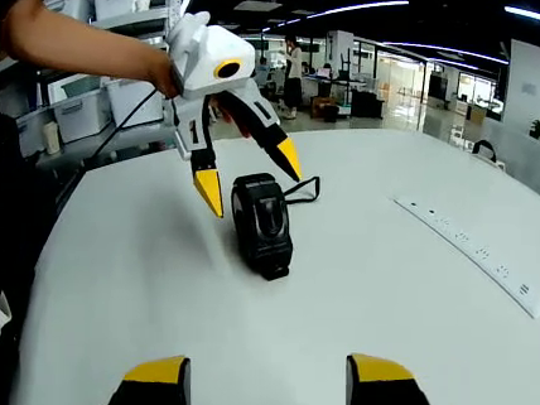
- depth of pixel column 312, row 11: 4.593 meters
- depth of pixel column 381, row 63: 5.090 meters
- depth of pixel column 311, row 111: 4.507 meters
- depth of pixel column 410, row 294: 0.234 meters
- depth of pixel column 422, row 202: 0.405 meters
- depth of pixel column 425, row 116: 4.517 meters
